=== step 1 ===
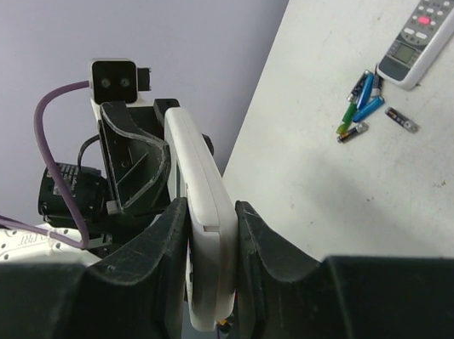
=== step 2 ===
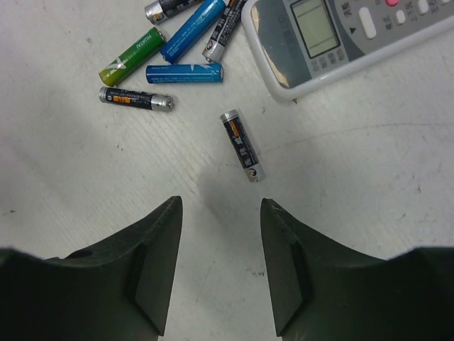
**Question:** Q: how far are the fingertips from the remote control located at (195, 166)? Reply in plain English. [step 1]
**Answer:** I'd put it at 2.0 cm.

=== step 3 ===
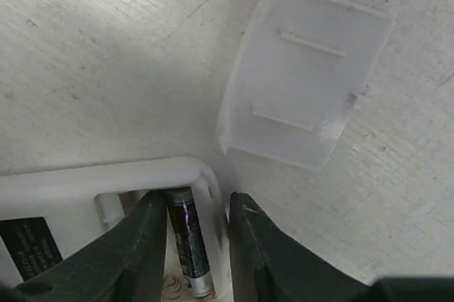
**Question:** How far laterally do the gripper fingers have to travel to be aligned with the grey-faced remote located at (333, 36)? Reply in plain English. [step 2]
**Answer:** Probably 5.5 cm right.

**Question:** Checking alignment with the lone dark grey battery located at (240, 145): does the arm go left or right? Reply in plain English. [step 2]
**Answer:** Going by the photo, right.

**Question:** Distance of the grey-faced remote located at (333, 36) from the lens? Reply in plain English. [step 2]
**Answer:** Its depth is about 13.2 cm.

